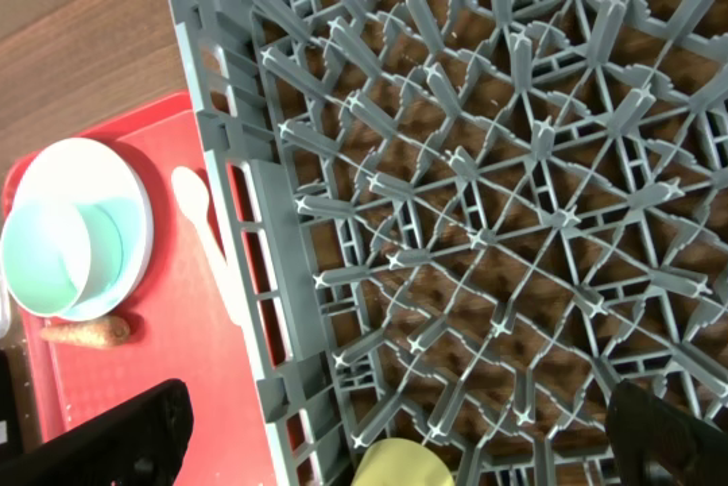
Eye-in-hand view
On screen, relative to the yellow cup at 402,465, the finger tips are higher.
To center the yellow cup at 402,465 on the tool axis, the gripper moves 0.2 centimetres right and 20.2 centimetres down.
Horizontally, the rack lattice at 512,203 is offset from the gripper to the right.
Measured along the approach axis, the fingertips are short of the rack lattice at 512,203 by 23.7 centimetres.
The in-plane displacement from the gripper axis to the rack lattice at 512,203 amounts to 8.3 centimetres right and 3.8 centimetres down.
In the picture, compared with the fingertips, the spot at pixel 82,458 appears lower.
